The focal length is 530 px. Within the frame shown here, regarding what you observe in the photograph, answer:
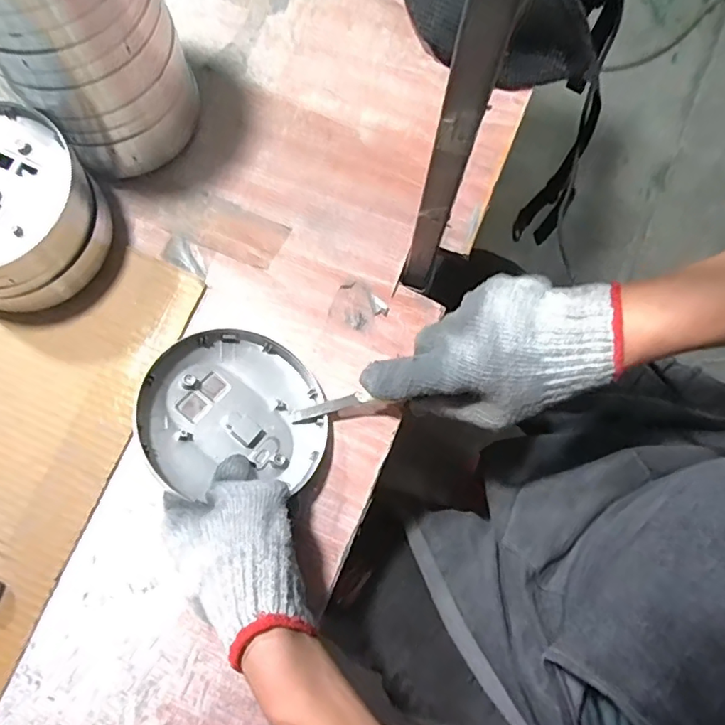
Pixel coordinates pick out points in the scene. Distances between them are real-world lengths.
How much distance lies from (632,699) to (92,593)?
35.5cm

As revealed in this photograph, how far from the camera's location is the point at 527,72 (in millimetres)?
494

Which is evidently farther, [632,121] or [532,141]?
[632,121]

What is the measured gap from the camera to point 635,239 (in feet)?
4.098

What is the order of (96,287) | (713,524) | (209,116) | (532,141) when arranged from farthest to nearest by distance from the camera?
(532,141) → (209,116) → (96,287) → (713,524)

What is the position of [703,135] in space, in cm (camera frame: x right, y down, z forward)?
(76.3, -50.9, 126.8)

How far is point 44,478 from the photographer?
396 millimetres

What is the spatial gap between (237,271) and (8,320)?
0.192m

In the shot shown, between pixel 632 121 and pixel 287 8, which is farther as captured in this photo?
pixel 632 121

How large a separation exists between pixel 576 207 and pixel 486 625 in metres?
1.056

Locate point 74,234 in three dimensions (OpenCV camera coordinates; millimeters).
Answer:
(-229, -101, 415)

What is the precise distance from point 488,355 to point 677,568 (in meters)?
0.158

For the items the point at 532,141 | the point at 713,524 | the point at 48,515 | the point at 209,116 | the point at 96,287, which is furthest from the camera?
the point at 532,141

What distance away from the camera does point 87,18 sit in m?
0.357

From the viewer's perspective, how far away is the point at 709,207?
3.957ft

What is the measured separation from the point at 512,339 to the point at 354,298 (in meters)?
0.151

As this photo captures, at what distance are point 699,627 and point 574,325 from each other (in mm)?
174

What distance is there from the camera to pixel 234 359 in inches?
16.11

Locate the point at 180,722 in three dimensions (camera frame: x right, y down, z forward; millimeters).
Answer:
(-129, 255, 361)

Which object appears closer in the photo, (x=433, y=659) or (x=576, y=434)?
(x=433, y=659)

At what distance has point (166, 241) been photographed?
0.454 metres

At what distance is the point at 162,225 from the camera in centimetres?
45.8

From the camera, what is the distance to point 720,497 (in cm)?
31.9
